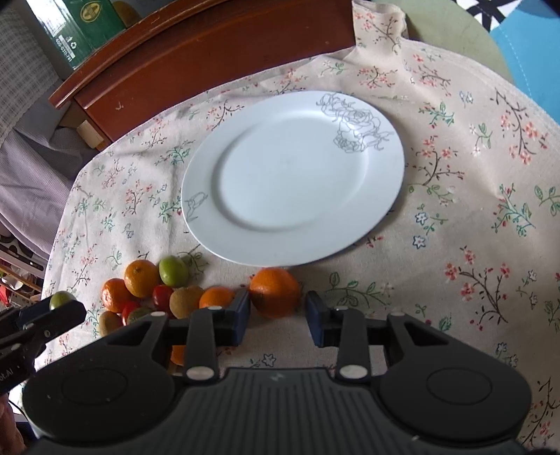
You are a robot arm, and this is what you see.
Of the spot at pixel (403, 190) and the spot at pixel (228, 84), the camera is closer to the spot at pixel (403, 190).
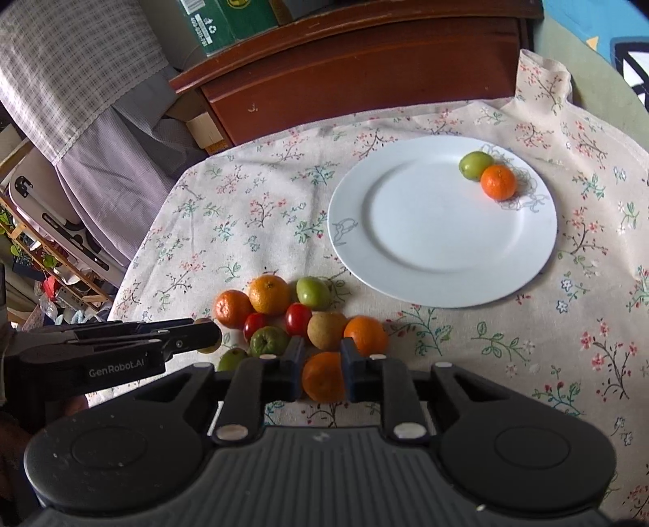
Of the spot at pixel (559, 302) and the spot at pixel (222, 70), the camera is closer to the spot at pixel (559, 302).
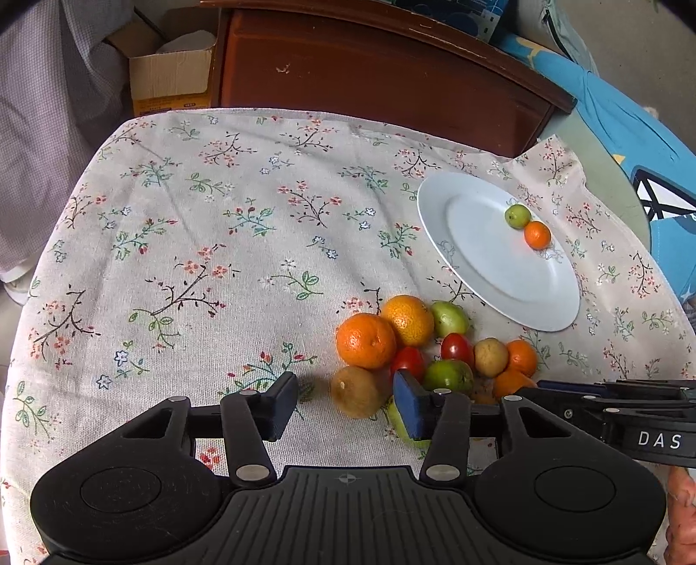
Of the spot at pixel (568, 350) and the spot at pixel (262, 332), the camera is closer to the spot at pixel (262, 332).
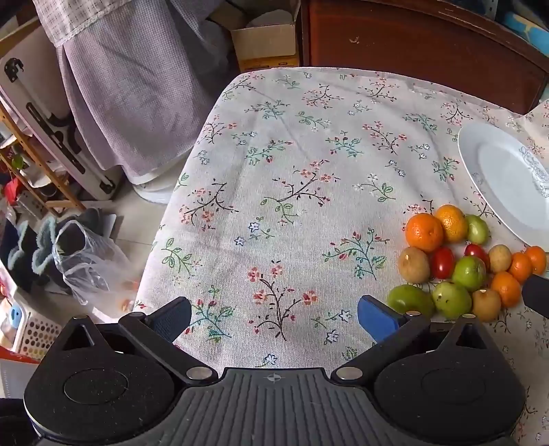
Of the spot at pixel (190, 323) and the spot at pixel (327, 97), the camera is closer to the spot at pixel (190, 323).
